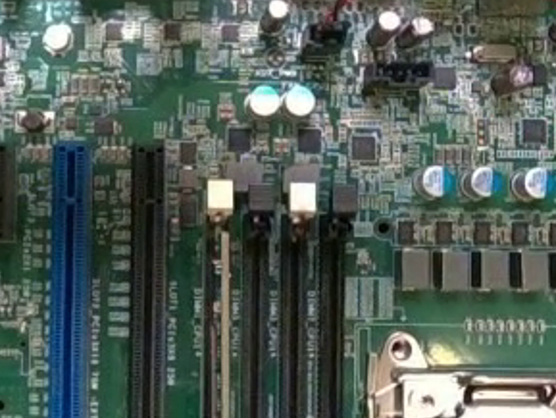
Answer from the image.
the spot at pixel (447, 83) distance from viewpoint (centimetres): 21.4
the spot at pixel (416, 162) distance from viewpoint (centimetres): 21.3
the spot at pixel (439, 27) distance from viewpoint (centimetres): 21.5
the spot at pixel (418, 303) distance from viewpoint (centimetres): 21.1
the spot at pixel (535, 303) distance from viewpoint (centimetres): 21.5
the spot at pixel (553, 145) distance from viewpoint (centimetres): 21.8
